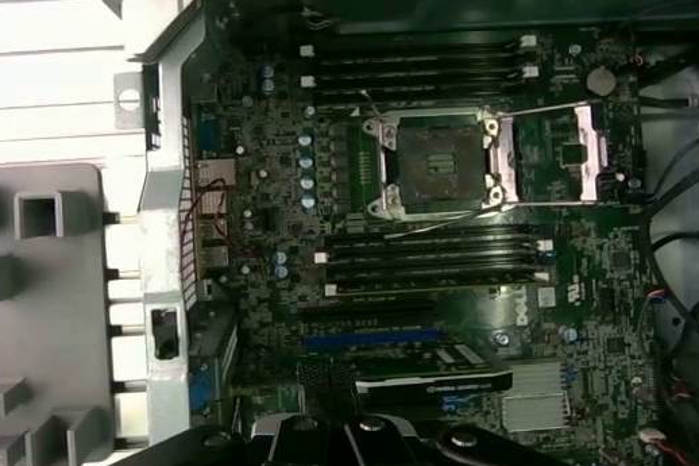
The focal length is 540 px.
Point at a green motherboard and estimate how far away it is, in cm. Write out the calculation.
Location: (526, 287)
Endpoints: (413, 41), (430, 420)
Apparent size = sqrt((430 - 413)^2 + (420 - 41)^2) = 379 px
True size ≈ 25.6 cm
Depth = focal length * true size / apparent size = 540 * 25.6 / 379 = 36.5 cm
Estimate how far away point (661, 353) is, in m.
0.370
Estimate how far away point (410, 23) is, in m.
0.355
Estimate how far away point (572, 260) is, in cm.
36.4
